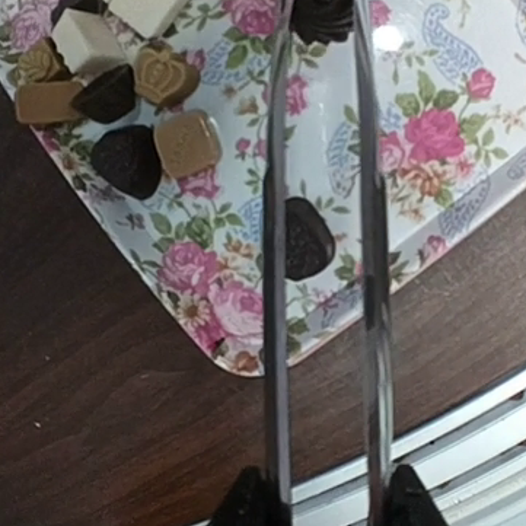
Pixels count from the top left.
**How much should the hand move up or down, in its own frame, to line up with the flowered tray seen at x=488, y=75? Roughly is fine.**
up: 7 centimeters

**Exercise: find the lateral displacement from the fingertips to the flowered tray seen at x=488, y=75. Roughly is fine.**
right: 7 centimeters

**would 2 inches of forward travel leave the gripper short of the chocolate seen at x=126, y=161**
yes

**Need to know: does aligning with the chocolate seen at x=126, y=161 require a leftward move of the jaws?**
yes

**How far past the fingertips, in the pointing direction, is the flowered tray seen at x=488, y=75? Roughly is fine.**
~14 centimeters

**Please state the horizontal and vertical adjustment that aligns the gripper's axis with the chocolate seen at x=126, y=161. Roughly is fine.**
left: 9 centimeters / up: 3 centimeters

